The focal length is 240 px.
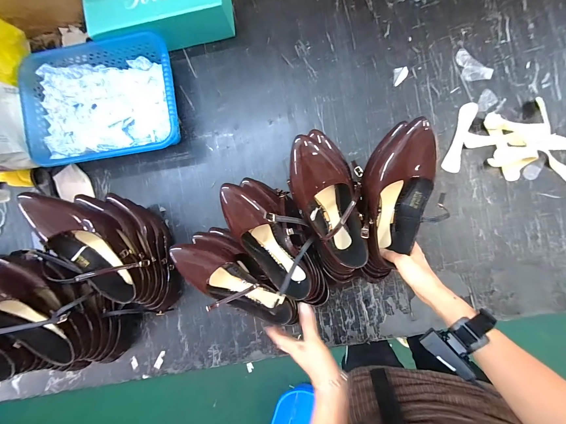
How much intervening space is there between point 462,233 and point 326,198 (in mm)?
361

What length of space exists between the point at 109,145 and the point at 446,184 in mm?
735

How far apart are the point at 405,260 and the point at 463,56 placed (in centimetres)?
46.8

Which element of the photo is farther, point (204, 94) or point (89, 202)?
point (204, 94)

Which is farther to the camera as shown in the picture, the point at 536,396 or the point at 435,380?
the point at 435,380

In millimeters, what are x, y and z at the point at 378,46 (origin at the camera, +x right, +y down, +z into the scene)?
(211, -366, 532)

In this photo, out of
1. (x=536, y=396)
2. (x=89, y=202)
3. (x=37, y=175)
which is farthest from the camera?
(x=37, y=175)

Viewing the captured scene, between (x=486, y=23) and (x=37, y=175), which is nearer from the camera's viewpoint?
(x=486, y=23)

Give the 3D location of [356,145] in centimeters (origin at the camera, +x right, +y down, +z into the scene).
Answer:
(16.4, -14.9, 53.5)

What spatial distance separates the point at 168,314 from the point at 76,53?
61.2 cm

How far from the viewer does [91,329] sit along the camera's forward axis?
487 millimetres

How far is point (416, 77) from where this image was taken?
20.68 inches

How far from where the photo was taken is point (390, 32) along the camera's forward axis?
0.53 m

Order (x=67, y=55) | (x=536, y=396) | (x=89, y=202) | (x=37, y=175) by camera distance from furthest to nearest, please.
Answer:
(x=37, y=175)
(x=67, y=55)
(x=89, y=202)
(x=536, y=396)

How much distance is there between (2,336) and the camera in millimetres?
423

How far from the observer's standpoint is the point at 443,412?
401mm

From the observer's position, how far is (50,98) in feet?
1.77

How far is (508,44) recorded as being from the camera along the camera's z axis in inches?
20.04

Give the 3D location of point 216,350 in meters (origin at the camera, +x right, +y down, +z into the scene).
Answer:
(-0.158, 0.331, 0.572)

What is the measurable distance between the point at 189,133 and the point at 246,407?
2.02 meters

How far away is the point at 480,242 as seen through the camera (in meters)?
0.52

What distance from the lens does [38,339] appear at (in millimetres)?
452

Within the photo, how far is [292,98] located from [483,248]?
53.5cm
